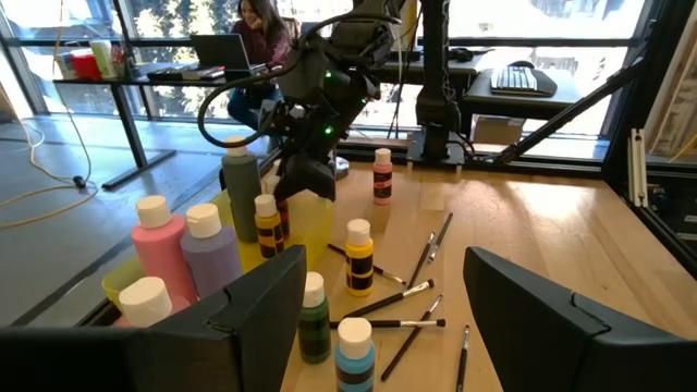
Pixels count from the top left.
Relative to the camera, the spot at (198,85) sits at a depth of 2.02 m.
Relative to the camera, the spot at (566,120) sits at a depth of 0.69 m.
Relative to the camera, the person at (259,26) sits at a depth of 2.44 m.
Relative to the camera, the spot at (136,119) sits at a depth of 3.83 m.
Relative to the camera, the spot at (523,290) sits at a depth of 0.08 m.
Relative to the camera, the spot at (154,105) sits at a depth of 3.69 m.
Looking through the camera, the spot at (420,291) is about 0.46 m away.
The distance from the camera to the spot at (211,179) is 2.70 m.
